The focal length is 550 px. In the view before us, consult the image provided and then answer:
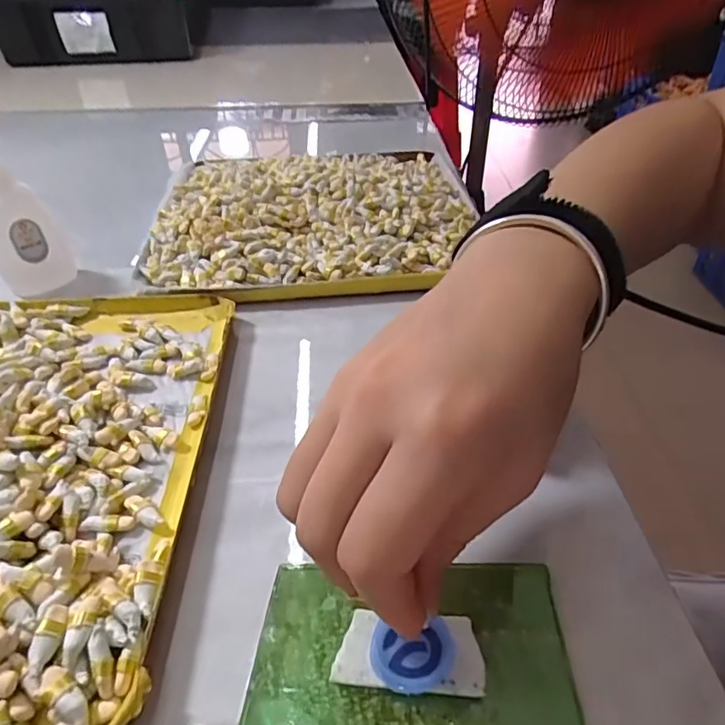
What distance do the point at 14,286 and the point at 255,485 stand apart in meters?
0.243

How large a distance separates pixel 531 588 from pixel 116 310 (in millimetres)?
279

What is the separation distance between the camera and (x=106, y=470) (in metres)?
0.239

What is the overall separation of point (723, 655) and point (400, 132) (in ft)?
1.960

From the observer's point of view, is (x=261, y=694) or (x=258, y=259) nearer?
(x=261, y=694)

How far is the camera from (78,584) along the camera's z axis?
18.9 centimetres

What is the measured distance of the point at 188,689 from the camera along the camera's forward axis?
0.573 ft

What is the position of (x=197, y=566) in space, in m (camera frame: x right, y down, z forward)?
(-0.064, 0.079, 0.211)

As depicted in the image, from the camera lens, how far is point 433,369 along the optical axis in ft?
0.470

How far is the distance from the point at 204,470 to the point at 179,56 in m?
0.817

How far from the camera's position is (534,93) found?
73.3cm

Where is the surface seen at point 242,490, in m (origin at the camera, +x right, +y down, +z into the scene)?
(-0.052, 0.056, 0.237)

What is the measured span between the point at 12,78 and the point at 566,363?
1.028 metres

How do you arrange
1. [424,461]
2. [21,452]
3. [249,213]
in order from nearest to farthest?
1. [424,461]
2. [21,452]
3. [249,213]

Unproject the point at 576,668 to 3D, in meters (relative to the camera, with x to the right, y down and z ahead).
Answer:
(0.071, 0.101, 0.174)

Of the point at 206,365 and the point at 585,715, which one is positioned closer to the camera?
the point at 585,715

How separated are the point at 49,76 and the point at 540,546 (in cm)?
96.3

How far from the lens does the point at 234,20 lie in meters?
1.157

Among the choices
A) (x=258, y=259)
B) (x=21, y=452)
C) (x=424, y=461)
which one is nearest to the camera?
(x=424, y=461)

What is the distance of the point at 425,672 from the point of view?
0.168 m

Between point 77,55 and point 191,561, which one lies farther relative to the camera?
point 77,55

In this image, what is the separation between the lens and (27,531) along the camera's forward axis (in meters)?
0.207

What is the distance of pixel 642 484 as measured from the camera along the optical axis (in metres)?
1.134
